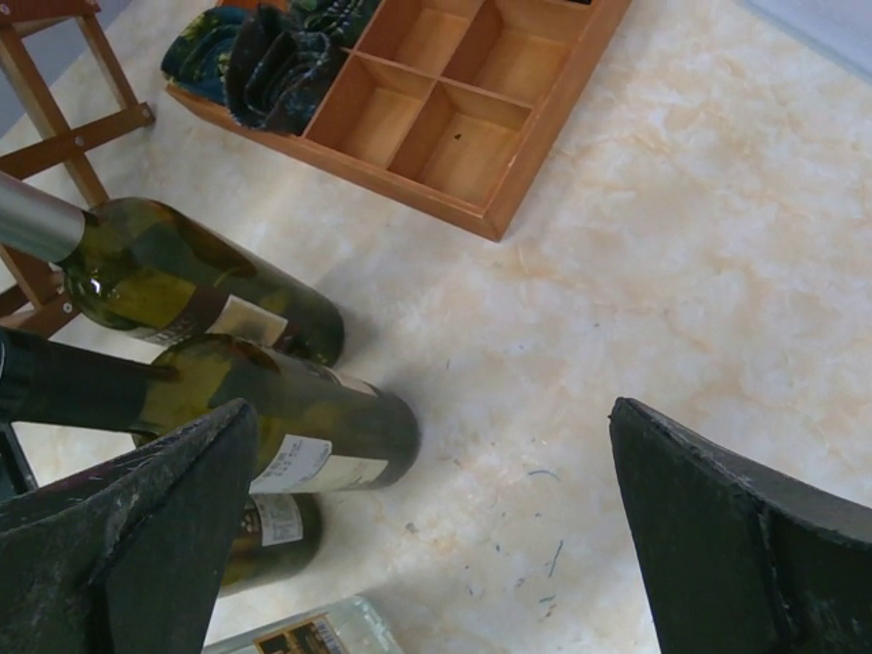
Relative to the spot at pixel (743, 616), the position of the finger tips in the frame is higher.
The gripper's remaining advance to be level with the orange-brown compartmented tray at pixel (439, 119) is 339 mm.
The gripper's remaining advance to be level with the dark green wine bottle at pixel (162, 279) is 136 mm.
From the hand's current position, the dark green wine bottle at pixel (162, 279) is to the left.
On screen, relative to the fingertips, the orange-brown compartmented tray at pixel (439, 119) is higher.
